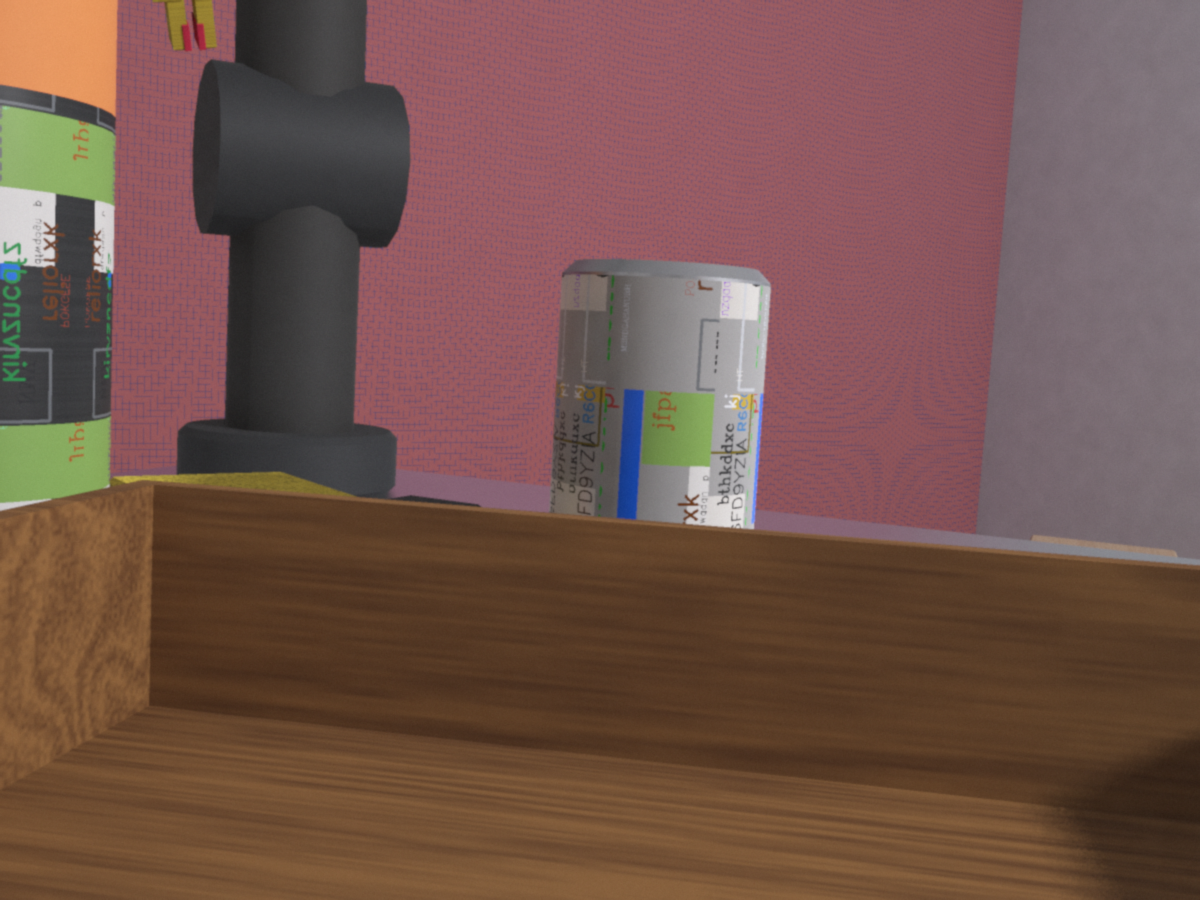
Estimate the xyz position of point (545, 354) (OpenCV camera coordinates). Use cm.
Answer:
(-14.3, -25.1, 320.5)

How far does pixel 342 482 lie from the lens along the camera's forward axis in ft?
2.143

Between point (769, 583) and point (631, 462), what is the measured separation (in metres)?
0.095

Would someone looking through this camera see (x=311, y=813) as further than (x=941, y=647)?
No

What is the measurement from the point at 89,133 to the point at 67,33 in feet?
0.087

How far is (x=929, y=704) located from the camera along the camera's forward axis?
10.60 inches

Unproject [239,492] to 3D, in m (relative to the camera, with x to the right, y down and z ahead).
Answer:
(-0.086, 0.010, 0.290)

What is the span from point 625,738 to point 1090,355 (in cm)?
387.2

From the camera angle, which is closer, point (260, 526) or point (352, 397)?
point (260, 526)

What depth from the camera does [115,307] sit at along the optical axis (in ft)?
8.600

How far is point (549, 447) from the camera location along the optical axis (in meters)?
3.245

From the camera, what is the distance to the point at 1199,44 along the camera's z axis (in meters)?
3.512

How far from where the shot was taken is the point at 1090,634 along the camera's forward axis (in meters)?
0.263

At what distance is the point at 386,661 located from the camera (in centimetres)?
28.8

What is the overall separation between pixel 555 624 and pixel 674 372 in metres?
0.103

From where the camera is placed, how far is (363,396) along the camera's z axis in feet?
9.669

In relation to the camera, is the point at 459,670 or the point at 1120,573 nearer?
the point at 1120,573

